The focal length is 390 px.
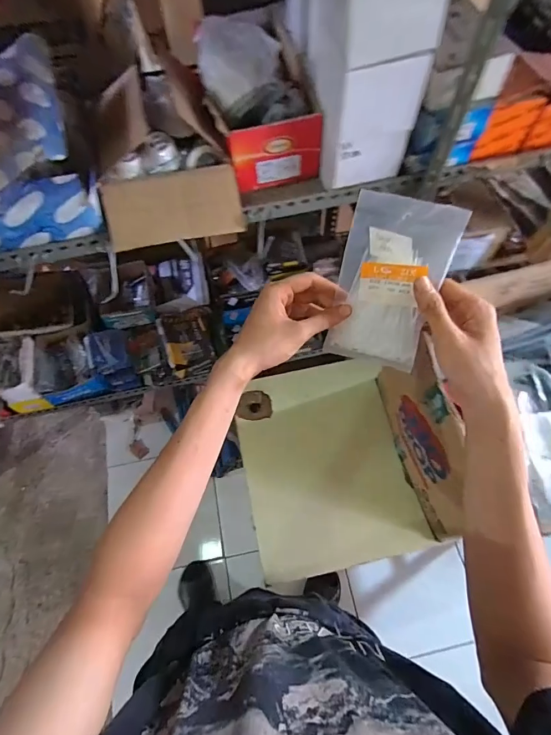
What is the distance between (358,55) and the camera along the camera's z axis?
461 millimetres

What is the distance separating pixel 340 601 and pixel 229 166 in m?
1.327

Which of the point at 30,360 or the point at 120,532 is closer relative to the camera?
the point at 120,532

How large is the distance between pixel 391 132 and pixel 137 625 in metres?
0.676

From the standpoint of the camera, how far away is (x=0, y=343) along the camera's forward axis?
997mm

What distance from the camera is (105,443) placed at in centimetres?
152.4

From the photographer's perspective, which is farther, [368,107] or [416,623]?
[416,623]

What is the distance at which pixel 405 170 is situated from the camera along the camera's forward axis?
25.58 inches

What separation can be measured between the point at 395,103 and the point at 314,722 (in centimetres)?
67.1

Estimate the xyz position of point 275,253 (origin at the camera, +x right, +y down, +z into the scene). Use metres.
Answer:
(0.001, -0.344, 1.169)

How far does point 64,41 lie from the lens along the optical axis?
768mm

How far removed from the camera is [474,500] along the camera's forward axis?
1.190ft

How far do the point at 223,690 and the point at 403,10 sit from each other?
26.88 inches

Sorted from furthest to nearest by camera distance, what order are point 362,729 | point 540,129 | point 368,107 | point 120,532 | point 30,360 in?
point 30,360 > point 540,129 > point 368,107 > point 120,532 > point 362,729

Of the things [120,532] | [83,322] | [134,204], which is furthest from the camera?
[83,322]

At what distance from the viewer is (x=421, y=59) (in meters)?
0.481

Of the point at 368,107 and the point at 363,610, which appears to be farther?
the point at 363,610

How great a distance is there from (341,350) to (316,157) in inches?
15.80

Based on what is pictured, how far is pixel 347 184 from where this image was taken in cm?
62.5

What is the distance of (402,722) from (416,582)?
3.565 feet

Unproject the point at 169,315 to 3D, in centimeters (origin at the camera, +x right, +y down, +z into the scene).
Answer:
(-30.5, -14.9, 111.2)

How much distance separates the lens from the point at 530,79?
0.613 m

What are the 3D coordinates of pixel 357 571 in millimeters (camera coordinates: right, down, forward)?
(289, 716, 1358)
